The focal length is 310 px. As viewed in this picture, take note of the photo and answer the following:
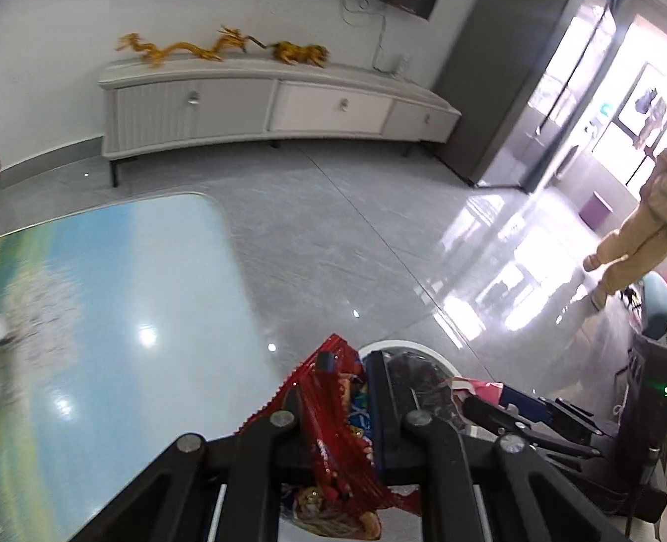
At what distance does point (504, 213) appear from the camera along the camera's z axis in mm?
1695

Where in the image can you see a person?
(663, 214)

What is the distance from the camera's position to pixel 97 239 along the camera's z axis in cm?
20.8

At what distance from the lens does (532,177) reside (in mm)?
2074

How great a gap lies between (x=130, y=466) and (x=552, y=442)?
253 mm

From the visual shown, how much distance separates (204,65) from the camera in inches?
31.15

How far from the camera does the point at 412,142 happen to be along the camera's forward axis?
167.5 centimetres

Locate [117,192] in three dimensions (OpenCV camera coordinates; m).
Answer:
(-0.768, -0.281, 0.859)

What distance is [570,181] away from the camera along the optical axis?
2842mm

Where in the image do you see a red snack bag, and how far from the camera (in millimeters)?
(335, 447), 77 millimeters

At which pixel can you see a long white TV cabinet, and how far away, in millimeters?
(276, 104), 1027 millimeters

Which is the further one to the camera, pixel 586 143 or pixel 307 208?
pixel 586 143

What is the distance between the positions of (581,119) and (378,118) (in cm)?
187.6

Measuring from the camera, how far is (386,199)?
4.252ft

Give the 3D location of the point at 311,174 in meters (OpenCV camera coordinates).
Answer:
(-0.096, -0.405, 1.242)

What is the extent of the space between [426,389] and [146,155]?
1317 millimetres

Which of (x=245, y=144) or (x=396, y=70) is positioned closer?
(x=245, y=144)

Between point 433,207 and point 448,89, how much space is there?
0.926 m

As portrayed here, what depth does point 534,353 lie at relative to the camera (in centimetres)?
96.1
